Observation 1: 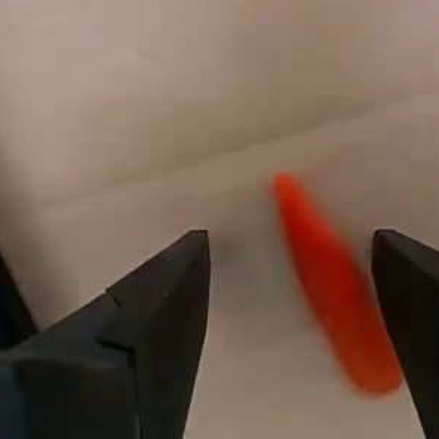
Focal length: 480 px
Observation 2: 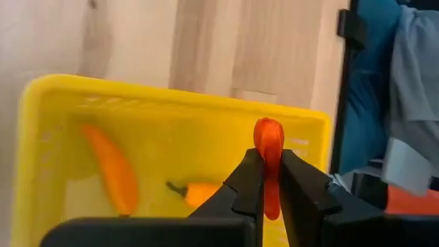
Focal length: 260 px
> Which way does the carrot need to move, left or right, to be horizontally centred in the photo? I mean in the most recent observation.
right
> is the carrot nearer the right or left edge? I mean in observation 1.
right
